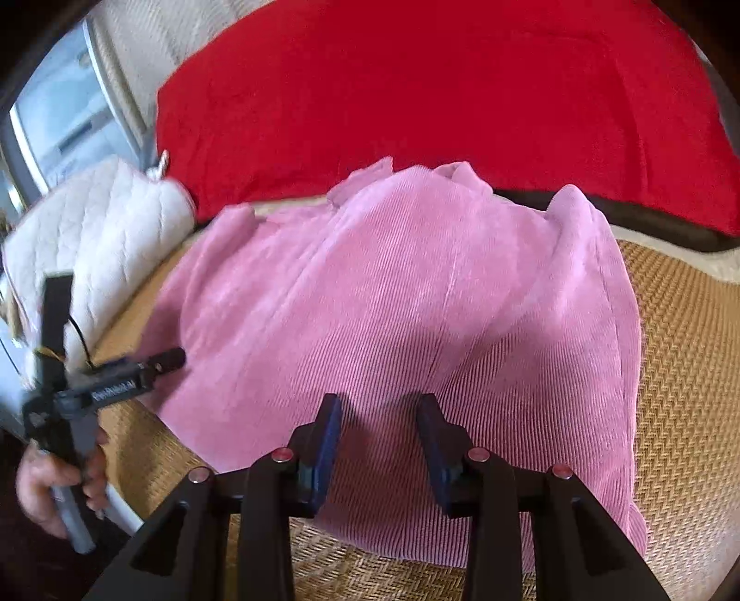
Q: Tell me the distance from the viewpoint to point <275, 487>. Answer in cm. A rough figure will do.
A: Its depth is about 6 centimetres.
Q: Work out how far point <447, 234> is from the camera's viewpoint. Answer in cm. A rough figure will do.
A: I'd say 17 centimetres.
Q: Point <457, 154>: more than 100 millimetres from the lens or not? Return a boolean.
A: true
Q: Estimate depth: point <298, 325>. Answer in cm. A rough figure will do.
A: The depth is 15 centimetres.
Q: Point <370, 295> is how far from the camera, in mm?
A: 150 millimetres or so.
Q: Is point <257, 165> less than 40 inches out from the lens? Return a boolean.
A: true
